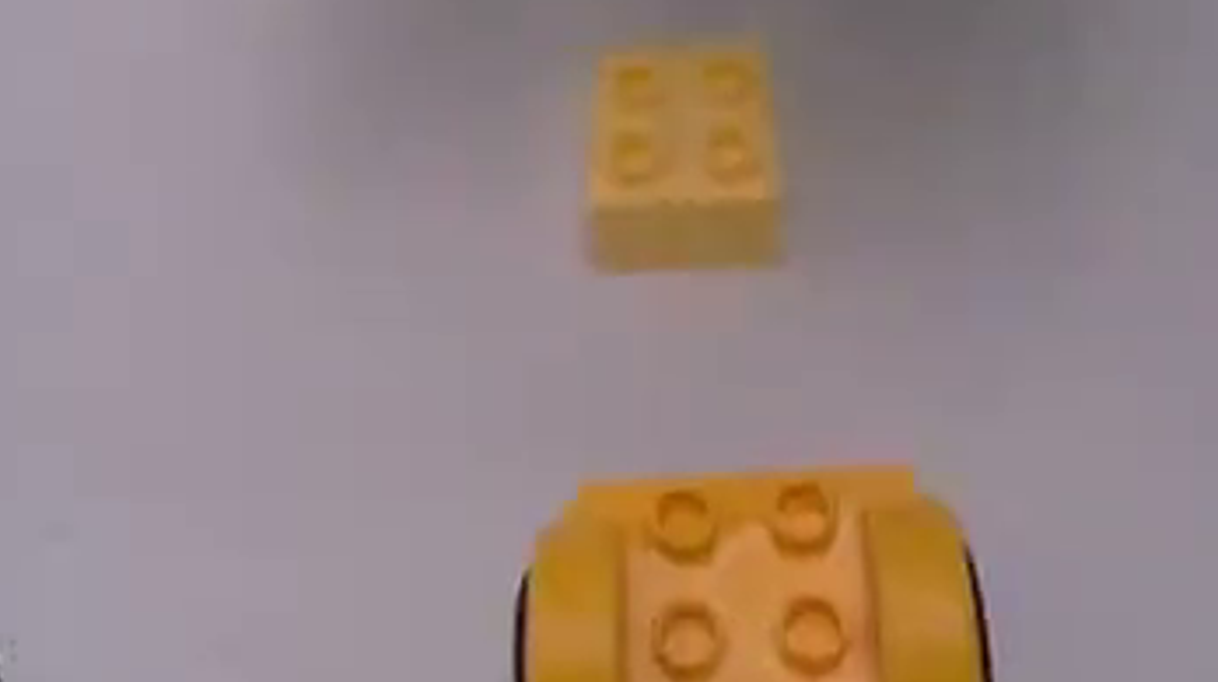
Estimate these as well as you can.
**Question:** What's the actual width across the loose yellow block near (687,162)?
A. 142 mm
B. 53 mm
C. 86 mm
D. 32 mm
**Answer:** D

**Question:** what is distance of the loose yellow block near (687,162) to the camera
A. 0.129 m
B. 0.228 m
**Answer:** B

